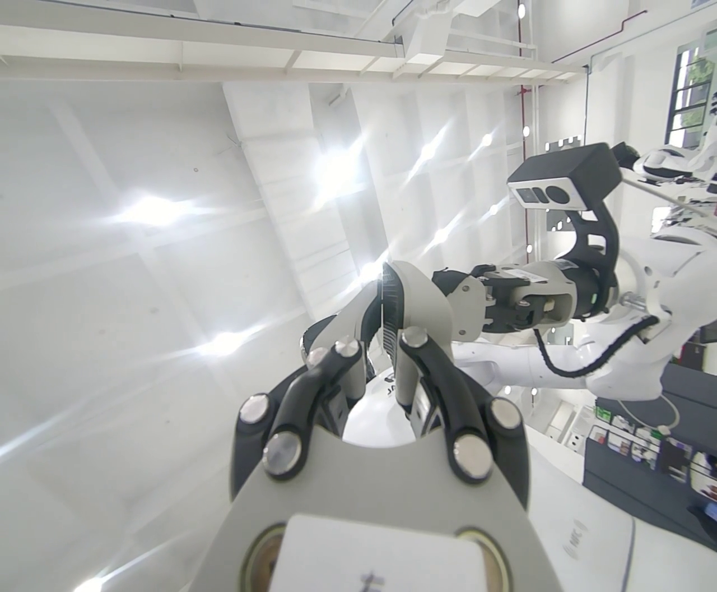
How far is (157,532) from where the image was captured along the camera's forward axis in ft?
9.24

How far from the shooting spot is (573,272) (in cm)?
21.6

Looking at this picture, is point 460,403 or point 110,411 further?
point 110,411

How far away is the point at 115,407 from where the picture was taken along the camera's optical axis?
8.529ft

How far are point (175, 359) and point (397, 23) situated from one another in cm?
597.7

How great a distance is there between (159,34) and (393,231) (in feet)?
13.04

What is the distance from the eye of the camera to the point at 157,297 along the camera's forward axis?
2970mm

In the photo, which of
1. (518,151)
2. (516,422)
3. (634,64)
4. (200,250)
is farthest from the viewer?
(518,151)

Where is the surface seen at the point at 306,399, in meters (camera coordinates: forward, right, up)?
(0.069, -0.021, -0.034)

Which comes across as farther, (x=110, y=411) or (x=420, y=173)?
(x=420, y=173)

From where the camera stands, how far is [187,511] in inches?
116.56

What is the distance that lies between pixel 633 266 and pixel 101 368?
3998 mm

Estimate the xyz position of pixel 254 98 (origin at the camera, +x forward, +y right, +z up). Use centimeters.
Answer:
(356.1, -179.2, 253.1)

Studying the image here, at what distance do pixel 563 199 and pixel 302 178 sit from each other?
440.8 centimetres

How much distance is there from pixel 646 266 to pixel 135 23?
3760 mm

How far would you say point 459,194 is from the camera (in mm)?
5988

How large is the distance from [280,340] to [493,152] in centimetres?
663.4

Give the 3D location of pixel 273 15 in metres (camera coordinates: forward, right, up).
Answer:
(3.298, -1.414, 3.435)

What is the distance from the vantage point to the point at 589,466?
3.63 metres

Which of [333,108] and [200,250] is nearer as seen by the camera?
[200,250]

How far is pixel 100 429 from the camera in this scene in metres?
2.52

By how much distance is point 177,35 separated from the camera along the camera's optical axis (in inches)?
94.44

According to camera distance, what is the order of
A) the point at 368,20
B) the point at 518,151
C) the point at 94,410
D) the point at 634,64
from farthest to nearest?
the point at 518,151 > the point at 634,64 > the point at 368,20 > the point at 94,410
